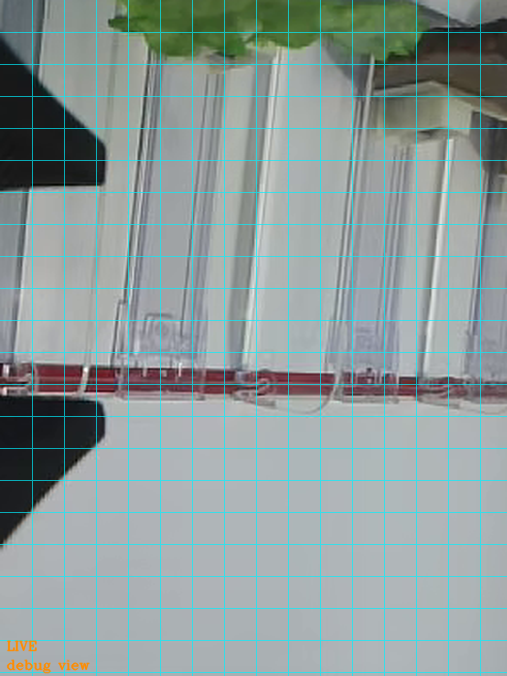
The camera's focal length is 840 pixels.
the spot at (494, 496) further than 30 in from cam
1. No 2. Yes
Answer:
1
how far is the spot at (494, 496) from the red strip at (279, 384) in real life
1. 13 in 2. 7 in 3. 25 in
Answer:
2
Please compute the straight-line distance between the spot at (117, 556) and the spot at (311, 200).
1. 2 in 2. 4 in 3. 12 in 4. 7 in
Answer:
4
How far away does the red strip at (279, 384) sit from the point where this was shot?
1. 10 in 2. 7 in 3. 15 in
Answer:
3
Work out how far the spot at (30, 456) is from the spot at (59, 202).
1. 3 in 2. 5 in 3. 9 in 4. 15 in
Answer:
3
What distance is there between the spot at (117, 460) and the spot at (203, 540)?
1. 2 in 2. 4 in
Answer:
1
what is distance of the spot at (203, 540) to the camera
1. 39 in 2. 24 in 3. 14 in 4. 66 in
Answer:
3
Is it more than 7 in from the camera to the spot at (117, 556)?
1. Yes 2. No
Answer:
1
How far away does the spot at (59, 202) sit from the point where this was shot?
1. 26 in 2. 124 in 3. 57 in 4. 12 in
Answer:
4
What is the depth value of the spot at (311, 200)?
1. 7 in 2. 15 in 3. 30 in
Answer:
2
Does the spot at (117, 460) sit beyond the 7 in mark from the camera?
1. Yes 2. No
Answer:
1
